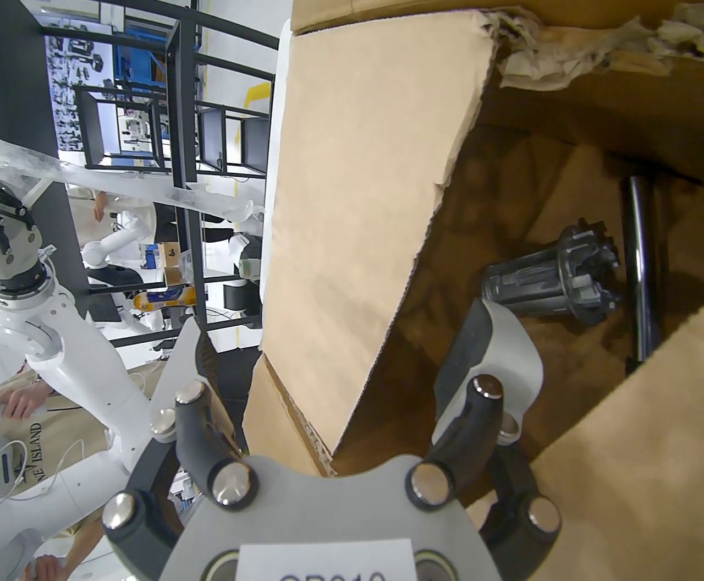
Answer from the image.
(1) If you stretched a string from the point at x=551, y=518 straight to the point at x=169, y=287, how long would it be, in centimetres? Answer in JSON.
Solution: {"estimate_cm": 98.3}
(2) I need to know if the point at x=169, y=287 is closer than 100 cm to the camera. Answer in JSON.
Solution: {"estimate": true}
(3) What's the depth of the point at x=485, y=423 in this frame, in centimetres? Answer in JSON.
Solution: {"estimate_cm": 6.7}
